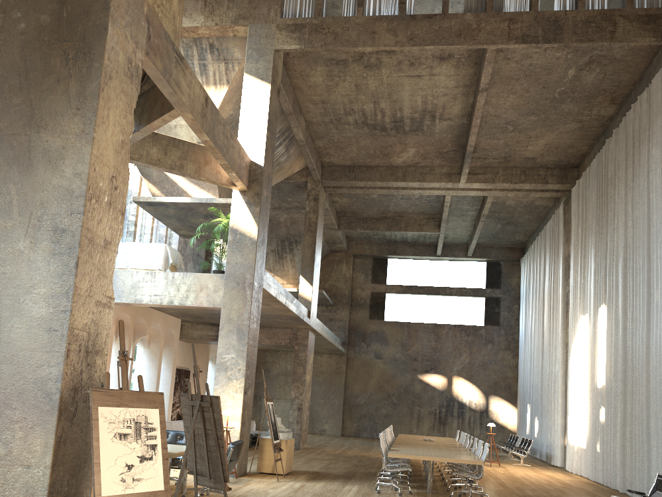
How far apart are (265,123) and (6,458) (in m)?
9.24

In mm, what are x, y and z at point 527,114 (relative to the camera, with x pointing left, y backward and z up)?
(-5137, -15832, 3457)

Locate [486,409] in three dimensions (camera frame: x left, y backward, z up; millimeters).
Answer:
(-7131, -26036, -7373)

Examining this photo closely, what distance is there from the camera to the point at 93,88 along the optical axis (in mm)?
5002

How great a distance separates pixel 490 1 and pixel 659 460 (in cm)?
949

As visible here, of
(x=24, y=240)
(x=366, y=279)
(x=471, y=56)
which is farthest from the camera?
(x=366, y=279)

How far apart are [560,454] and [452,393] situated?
9.14 meters

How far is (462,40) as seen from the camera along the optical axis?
40.4 ft

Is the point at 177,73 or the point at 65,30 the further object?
the point at 177,73

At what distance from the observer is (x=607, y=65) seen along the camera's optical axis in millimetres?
13546

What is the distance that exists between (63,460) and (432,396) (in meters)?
23.8

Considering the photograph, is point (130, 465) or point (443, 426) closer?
point (130, 465)

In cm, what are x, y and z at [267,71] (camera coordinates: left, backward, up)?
(133, -1275, 364)

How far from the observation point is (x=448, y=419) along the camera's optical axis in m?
26.2

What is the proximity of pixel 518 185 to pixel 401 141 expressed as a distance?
4199 millimetres

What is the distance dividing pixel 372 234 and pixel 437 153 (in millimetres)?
9208

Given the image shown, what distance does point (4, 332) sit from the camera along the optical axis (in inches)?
179

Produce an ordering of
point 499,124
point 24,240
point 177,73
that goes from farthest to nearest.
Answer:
point 499,124 → point 177,73 → point 24,240

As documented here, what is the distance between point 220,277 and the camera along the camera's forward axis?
39.8 ft

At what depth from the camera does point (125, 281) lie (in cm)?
1239

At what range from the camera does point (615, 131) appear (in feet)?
48.4

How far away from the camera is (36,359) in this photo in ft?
14.6

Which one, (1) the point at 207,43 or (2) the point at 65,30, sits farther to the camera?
(1) the point at 207,43
